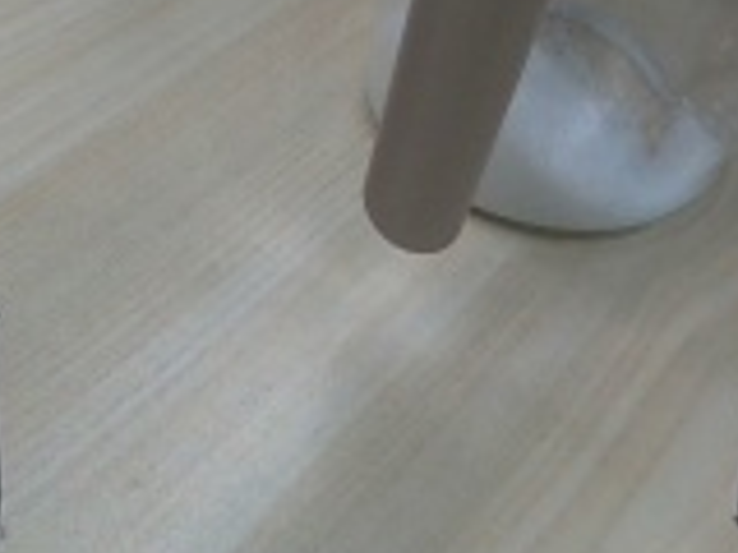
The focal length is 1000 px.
Query: How far do you reckon the spot at pixel (343,264) is from the jar located at (606,20)? Reply in plain English.
Result: About 6.4 cm, straight-line.
Query: Based on this photo, what's the distance between the spot at pixel (412,260) and the spot at pixel (532,71)? Reply in plain English.
Result: 4.2 cm or so.
Query: Please verify whether the lens is less than 10 cm from the jar located at (606,20).
Result: no
Query: Range to the spot at pixel (592,481)? Reply in plain English.
Result: About 17.0 cm.
Query: The spot at pixel (66,550) is it farther from camera than the spot at pixel (163,357)?
Result: no
Query: The spot at pixel (532,71) — depth? Reply in plain English.
Result: About 17.4 cm.
Query: Is the spot at pixel (209,417) located more distant from the camera compared to the spot at pixel (412,260)?
Result: no
Query: the depth at the spot at pixel (343,264)? Reply in plain English.
Result: About 19.0 cm from the camera.
